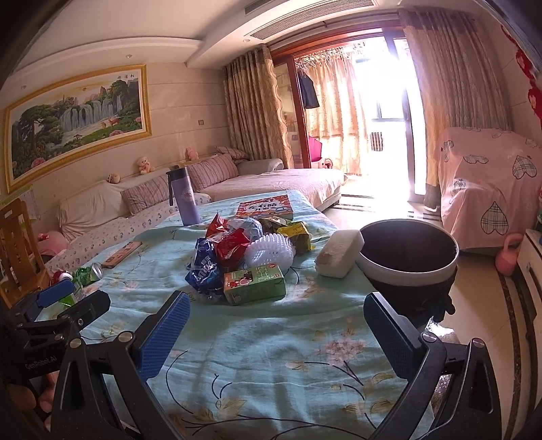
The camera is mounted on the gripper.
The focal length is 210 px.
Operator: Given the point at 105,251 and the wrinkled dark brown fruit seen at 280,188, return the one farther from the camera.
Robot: No wrinkled dark brown fruit in view
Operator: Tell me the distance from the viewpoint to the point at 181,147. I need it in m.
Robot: Approx. 2.464 m
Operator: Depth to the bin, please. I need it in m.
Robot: Approx. 0.391 m
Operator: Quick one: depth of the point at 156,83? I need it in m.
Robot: Approx. 1.904 m
